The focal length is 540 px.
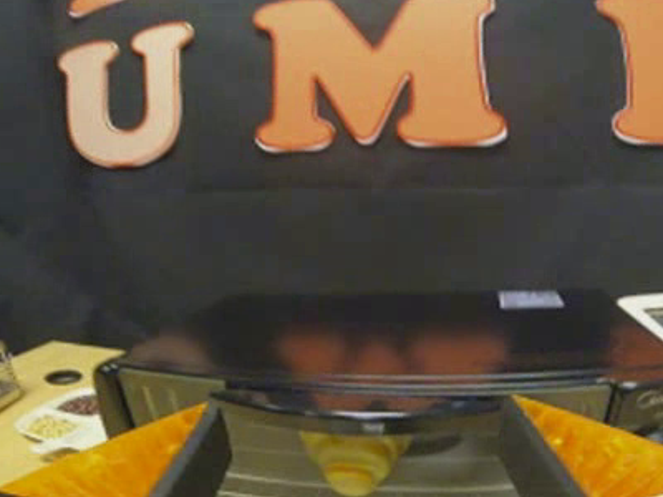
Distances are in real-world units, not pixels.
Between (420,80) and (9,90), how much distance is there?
78.7 cm

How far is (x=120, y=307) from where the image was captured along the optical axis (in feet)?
2.929

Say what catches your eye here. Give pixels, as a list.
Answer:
- toaster oven [396,386]

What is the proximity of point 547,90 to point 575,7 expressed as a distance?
0.151m

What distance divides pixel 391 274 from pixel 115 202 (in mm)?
477

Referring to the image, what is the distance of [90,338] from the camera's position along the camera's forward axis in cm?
92.8

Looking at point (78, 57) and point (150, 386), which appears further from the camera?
point (78, 57)

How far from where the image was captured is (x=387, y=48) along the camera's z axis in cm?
68.5

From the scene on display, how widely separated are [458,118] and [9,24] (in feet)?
2.954

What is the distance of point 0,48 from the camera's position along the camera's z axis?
856mm

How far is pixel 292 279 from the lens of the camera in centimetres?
79.9

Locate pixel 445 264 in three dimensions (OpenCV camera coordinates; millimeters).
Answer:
(159, 26, 740)

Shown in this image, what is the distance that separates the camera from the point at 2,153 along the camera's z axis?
35.35 inches

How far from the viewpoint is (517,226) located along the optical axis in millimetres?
704

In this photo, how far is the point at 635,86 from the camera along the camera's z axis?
62.0 centimetres

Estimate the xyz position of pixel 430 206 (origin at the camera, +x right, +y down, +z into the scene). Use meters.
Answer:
(0.136, -0.066, 0.726)

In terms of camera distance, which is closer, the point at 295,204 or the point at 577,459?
the point at 577,459

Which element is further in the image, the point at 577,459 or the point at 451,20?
the point at 451,20
